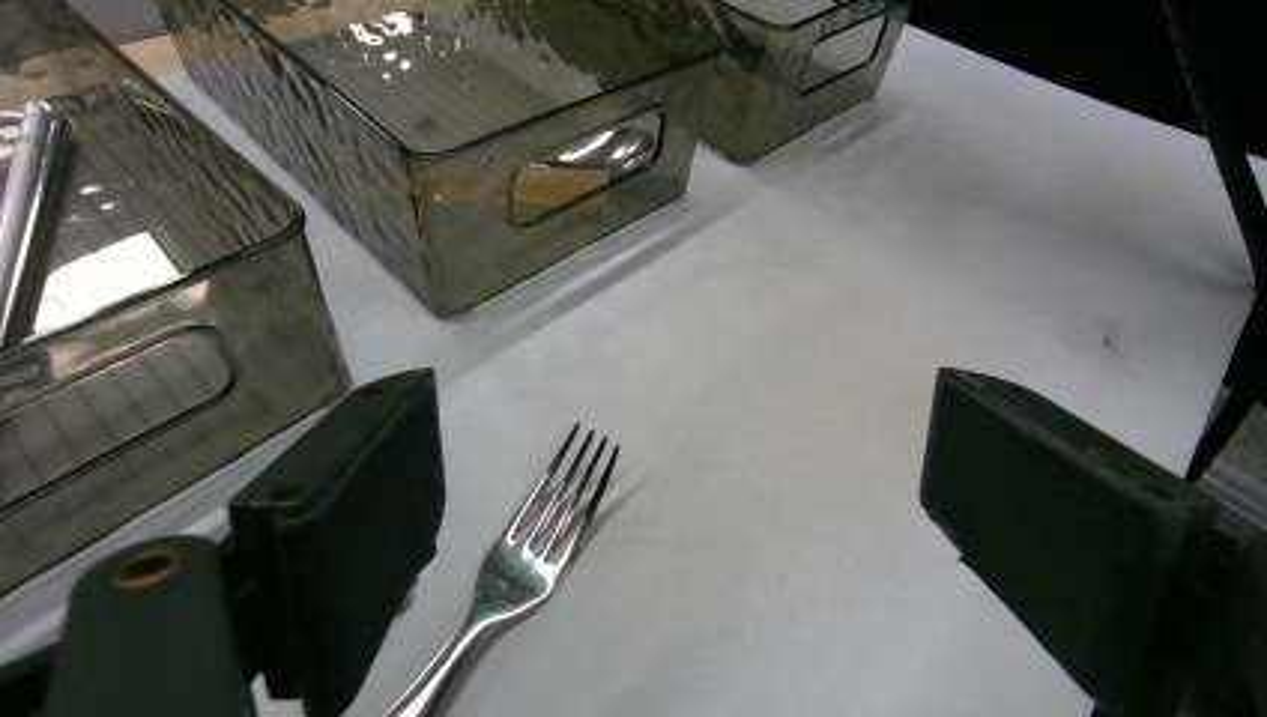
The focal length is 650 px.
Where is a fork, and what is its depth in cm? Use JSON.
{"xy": [524, 560], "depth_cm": 20.1}
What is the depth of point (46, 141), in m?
0.300
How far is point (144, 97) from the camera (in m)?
0.228
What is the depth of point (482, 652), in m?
0.182
